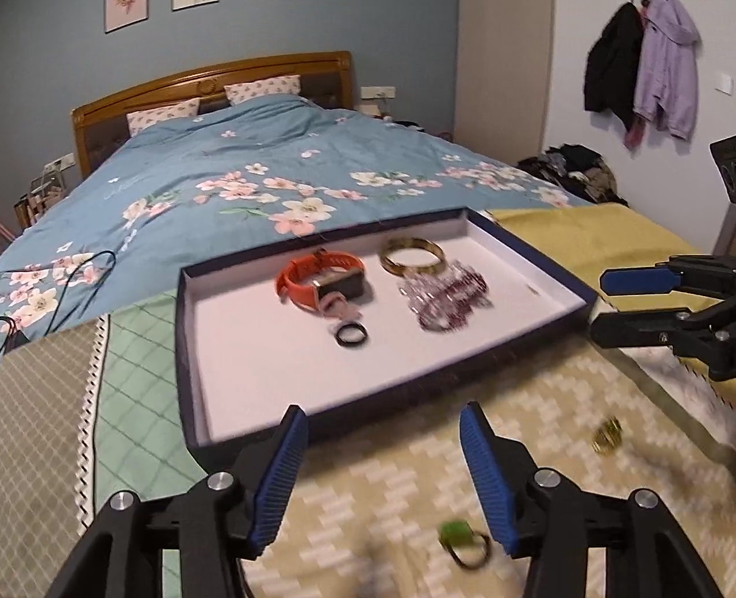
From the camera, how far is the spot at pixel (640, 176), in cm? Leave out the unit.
126.1
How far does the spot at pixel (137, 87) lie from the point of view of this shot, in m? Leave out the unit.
1.497
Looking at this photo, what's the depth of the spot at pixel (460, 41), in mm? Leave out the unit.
2082
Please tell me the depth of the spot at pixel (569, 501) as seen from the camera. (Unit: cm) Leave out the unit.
6.0
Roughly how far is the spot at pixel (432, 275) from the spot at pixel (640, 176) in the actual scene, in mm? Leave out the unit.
1681
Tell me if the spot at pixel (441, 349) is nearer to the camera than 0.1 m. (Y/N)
N
